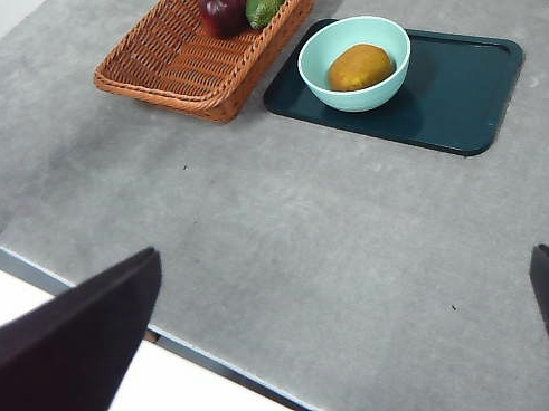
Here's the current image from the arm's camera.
Looking at this photo, what's the depth of the dark tray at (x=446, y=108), in centimeters?
Approximately 52.9 centimeters.
